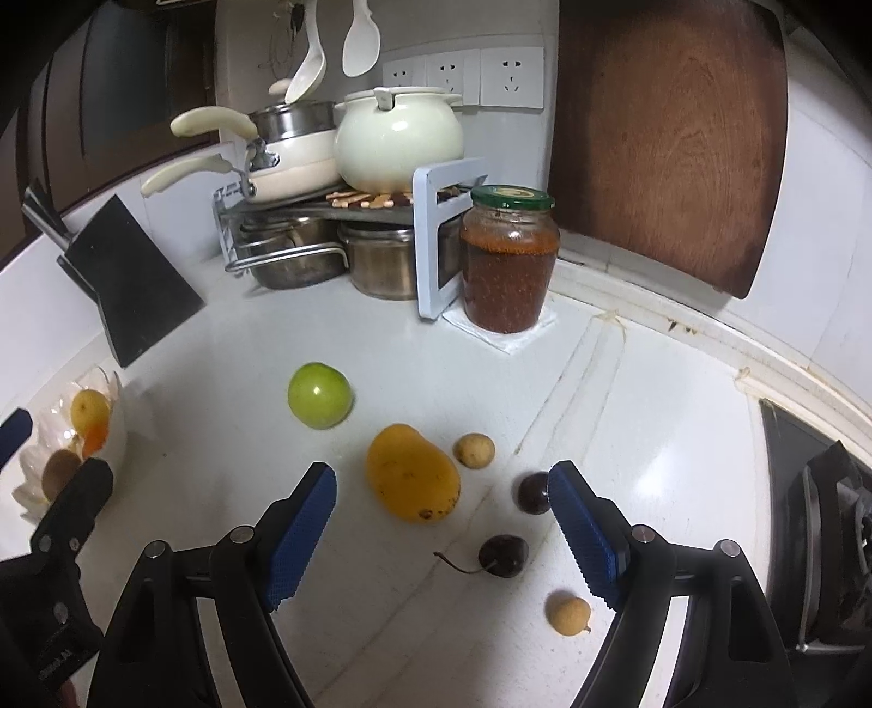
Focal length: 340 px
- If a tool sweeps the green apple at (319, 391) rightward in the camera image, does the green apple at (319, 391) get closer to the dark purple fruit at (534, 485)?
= yes
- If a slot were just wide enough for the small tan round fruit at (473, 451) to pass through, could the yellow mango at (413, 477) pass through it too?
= no
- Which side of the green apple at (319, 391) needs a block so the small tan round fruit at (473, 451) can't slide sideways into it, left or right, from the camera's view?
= right
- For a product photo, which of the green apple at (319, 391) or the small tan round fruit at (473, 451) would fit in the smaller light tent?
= the small tan round fruit
